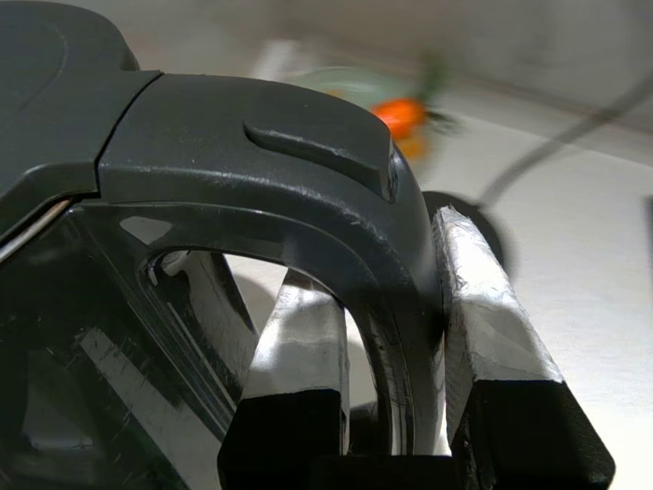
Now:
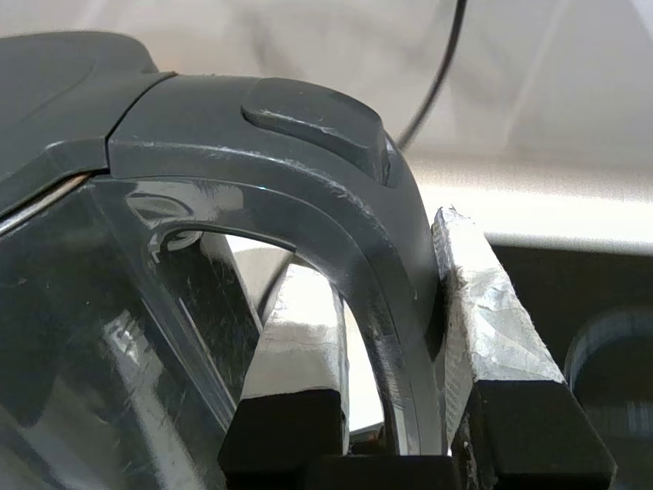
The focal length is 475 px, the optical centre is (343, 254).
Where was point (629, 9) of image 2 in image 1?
out of view
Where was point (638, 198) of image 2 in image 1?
out of view
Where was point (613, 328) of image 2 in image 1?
out of view
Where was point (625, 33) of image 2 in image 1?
out of view
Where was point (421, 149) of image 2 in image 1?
[642, 114]
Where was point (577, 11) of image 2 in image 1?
out of view
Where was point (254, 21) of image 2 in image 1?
out of view
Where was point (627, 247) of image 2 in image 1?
out of view
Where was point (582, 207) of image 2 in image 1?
out of view
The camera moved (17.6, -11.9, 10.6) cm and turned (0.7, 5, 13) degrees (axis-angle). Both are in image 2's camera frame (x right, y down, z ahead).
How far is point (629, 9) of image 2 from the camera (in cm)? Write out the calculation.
Same point in image 1: out of view, so can't triangulate
Estimated depth ≈ 34.8 cm
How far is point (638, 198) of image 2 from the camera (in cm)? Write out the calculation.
Same point in image 1: out of view, so can't triangulate
Estimated depth ≈ 50.0 cm
